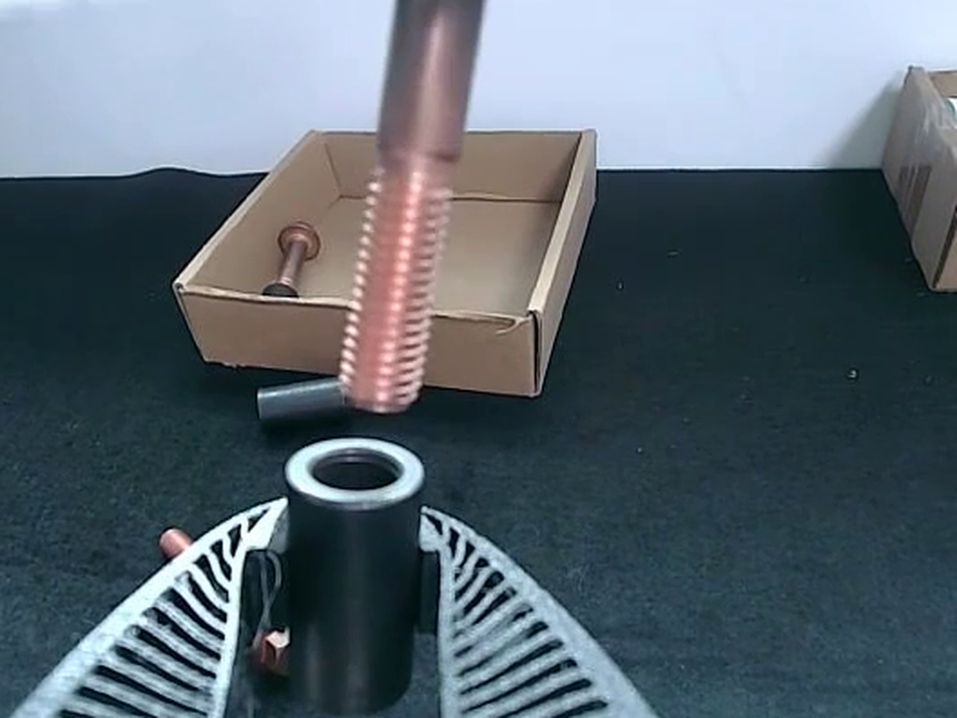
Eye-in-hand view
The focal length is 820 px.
- Tell me the actual length of the dark sleeve.
- Approx. 4.1 cm
- How about the dark sleeve, does it exceed 1 cm across?
- Yes
- The dark sleeve is how far from the camera?
- Approx. 11.6 cm
- the depth at the black table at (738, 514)?
- Approx. 26.6 cm
